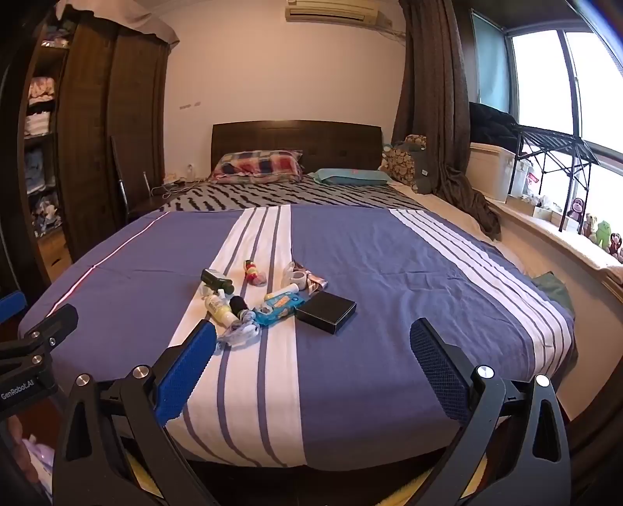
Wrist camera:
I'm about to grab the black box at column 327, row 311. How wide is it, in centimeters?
Roughly 7.4 cm.
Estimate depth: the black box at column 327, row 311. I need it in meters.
0.369 m from the camera.
